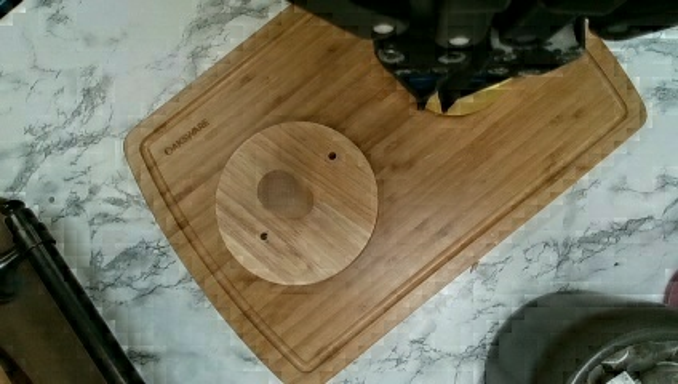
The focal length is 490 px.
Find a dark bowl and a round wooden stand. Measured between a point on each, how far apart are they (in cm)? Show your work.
Dark bowl: at (552, 332), depth: about 32.8 cm
Round wooden stand: at (296, 202), depth: about 38.0 cm
Offset in the image plane: about 19.4 cm
Depth offset = 38.0 - 32.8 = 5.2 cm
Straight-line distance = sqrt(offset in the image plane^2 + depth offset^2) = sqrt(19.4^2 + 5.2^2) = 20.1 cm
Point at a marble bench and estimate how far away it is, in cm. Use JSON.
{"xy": [72, 88], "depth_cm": 50.1}
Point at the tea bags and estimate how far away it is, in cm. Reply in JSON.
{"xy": [638, 364], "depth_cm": 29.5}
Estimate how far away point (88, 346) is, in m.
0.381
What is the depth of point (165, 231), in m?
0.460
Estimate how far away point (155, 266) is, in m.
0.470
